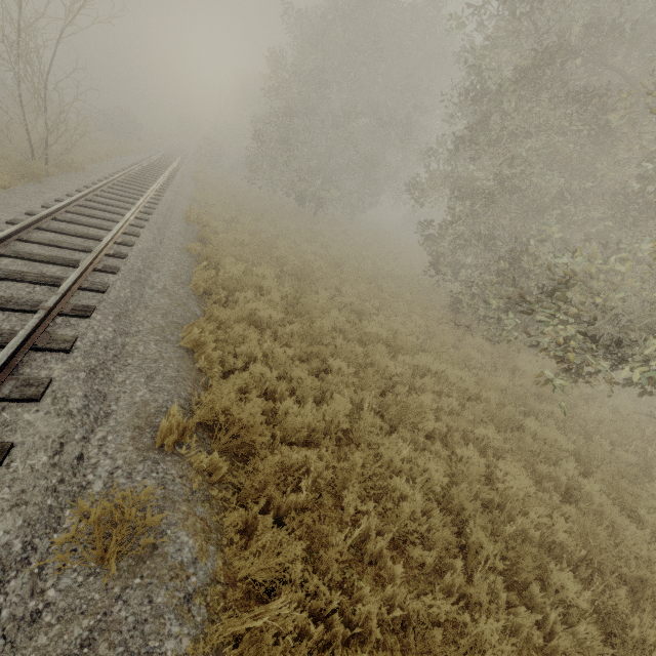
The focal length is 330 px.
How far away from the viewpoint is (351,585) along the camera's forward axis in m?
3.59

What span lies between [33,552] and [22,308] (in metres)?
3.84

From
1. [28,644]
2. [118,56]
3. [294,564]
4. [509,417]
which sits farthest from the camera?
[118,56]

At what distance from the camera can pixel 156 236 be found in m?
10.0

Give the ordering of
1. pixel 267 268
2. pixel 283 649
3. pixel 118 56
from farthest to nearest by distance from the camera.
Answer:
pixel 118 56
pixel 267 268
pixel 283 649

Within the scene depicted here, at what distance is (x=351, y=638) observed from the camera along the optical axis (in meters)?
3.18

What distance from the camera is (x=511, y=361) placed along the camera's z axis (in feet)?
32.9

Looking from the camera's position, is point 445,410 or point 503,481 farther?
point 445,410

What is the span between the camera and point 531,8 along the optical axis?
802 centimetres

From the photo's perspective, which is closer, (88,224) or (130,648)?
(130,648)

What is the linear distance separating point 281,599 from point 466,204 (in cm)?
1318

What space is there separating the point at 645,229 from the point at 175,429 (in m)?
12.6

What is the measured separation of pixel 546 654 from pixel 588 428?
584 cm

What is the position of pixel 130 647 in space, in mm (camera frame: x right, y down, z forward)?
(-1381, 2234, 2295)

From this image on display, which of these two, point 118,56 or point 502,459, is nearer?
point 502,459

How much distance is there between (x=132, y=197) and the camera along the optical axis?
42.6 feet

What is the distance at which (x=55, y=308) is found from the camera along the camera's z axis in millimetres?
5078

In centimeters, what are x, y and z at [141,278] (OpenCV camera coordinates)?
(-413, -110, 728)

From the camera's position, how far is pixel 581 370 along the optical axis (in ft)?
19.7

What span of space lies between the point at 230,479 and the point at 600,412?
33.3 ft

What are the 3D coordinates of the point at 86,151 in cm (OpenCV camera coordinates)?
(-1621, -1188, 2203)

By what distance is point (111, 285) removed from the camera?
639 centimetres

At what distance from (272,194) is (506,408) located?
30310mm
